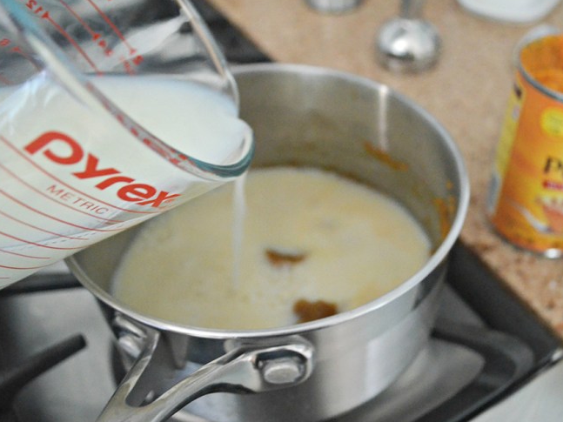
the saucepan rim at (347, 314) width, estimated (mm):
166
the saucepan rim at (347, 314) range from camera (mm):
386
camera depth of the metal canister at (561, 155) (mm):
453
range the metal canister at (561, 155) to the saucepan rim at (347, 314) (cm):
15
